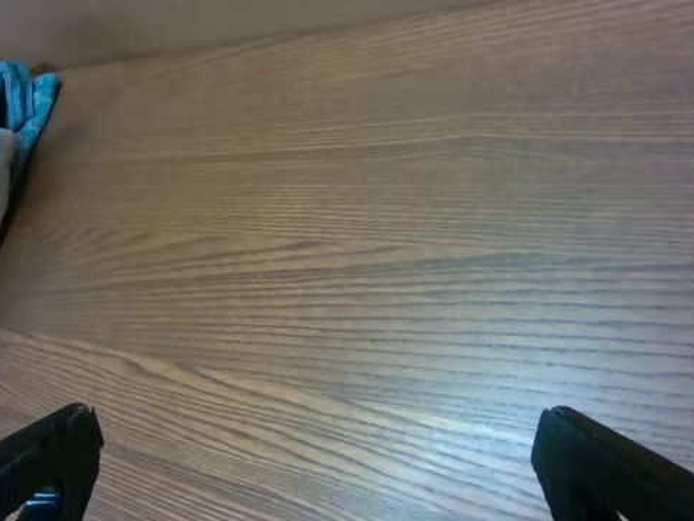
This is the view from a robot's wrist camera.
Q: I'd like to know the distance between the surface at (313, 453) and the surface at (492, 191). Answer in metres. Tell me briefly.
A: They're about 0.232 m apart.
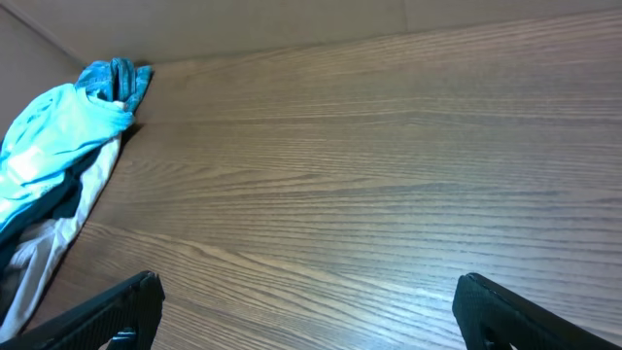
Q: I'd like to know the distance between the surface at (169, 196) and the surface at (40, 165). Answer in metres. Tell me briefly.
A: They're about 0.274 m apart.
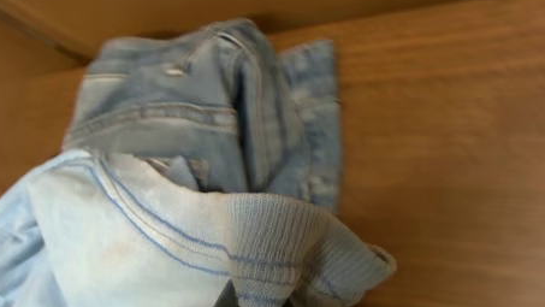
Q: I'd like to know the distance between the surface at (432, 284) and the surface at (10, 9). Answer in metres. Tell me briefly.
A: They're about 0.408 m apart.
